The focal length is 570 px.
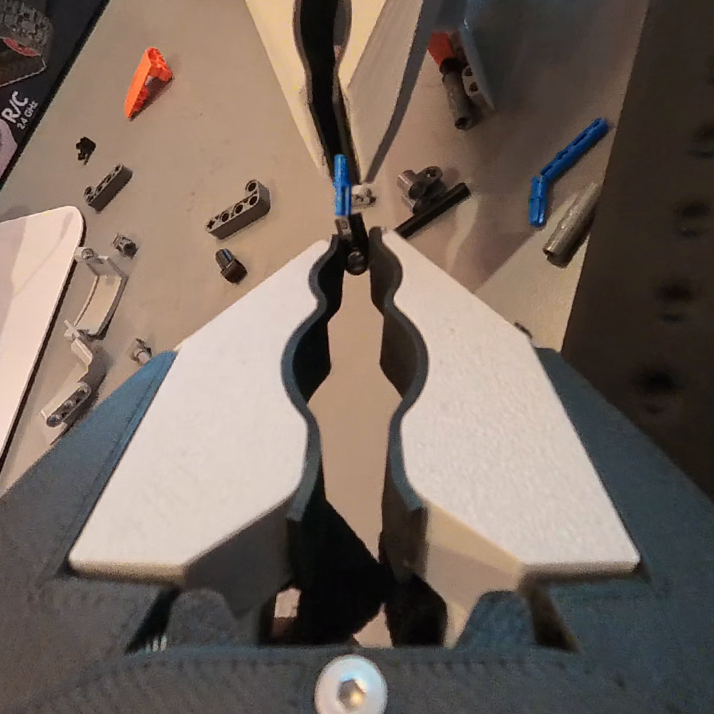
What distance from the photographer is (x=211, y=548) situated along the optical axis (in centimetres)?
6.7

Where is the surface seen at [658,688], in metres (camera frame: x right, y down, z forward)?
(0.028, 0.030, 0.057)

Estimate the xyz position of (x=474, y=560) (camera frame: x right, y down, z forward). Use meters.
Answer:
(0.013, 0.022, 0.068)

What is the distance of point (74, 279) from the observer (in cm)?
31.3

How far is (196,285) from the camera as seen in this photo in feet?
0.83

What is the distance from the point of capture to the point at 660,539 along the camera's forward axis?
68 millimetres

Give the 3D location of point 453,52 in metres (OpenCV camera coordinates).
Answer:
(0.036, -0.116, 0.204)

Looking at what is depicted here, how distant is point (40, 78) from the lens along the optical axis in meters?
0.41

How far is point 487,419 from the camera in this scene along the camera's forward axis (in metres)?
0.08

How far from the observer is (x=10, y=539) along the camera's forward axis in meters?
0.07

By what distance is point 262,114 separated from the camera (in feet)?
0.88

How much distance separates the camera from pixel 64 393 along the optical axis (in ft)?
0.86
